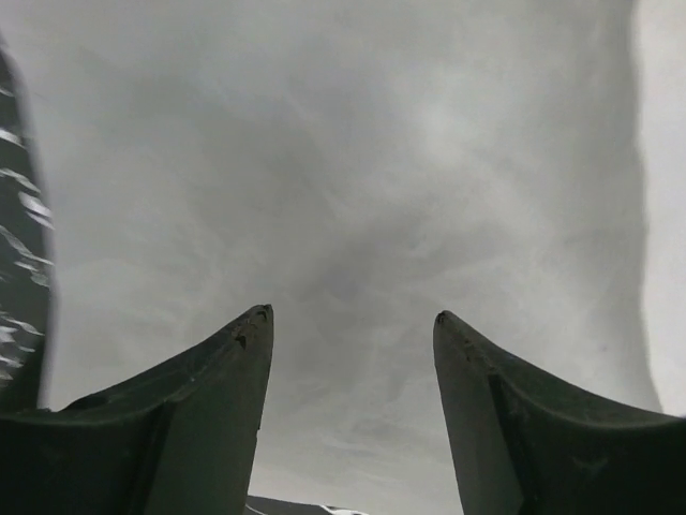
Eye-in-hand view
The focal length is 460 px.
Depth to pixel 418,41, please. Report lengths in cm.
18.9
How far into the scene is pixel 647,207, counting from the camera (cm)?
21.7
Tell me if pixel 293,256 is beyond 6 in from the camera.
yes
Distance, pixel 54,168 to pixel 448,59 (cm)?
20.0
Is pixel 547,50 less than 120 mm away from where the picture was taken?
no
